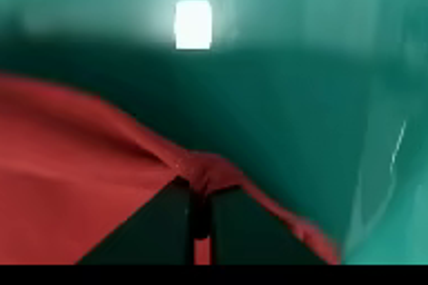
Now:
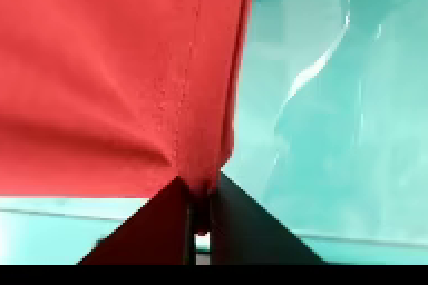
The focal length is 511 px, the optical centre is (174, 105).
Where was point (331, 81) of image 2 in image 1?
out of view
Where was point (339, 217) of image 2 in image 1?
out of view
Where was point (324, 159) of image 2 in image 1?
out of view
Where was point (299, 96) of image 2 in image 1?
out of view
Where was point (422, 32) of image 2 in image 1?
out of view
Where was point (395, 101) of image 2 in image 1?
out of view
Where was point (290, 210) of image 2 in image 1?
out of view
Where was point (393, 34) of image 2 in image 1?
out of view
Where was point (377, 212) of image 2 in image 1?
out of view
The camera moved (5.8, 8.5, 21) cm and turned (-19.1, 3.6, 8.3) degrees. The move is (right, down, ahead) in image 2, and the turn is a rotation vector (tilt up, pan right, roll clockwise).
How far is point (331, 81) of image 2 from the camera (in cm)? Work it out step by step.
Match in image 1: out of view, so can't triangulate
Depth ≈ 26.0 cm
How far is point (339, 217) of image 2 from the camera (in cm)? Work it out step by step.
Match in image 1: out of view, so can't triangulate
Depth ≈ 30.3 cm
